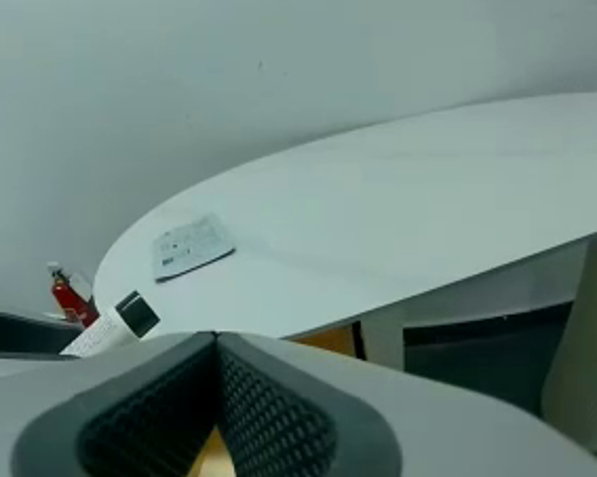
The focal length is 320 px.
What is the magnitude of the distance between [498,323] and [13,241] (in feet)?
6.95

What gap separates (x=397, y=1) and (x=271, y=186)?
51.5 cm

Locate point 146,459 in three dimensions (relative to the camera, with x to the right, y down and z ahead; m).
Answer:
(-0.035, 0.058, 0.070)

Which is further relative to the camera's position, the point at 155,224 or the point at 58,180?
the point at 58,180

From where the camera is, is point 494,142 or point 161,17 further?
point 161,17

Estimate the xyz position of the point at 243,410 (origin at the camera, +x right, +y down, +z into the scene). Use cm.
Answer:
(-1.4, 5.1, 9.1)

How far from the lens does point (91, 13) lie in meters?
0.65

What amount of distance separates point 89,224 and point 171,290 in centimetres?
95.9

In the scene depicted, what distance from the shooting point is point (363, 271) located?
32.7 cm

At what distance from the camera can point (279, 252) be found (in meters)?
0.39

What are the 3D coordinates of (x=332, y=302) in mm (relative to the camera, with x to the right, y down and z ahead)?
(31, 59, 300)

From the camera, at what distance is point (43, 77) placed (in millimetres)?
759

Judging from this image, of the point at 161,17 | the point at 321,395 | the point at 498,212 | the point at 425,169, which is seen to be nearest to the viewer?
the point at 321,395

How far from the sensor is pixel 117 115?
814 millimetres

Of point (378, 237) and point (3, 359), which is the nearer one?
point (3, 359)

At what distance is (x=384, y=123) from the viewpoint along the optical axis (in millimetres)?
749

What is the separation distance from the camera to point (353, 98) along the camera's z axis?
0.73 meters

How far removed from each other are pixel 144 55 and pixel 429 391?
0.94m

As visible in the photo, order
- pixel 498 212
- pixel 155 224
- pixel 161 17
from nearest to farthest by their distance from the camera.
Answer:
1. pixel 498 212
2. pixel 155 224
3. pixel 161 17

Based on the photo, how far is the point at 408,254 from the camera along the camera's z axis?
331mm

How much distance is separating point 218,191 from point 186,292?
0.32 metres

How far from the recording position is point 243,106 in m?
0.77

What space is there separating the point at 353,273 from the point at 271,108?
0.58 m
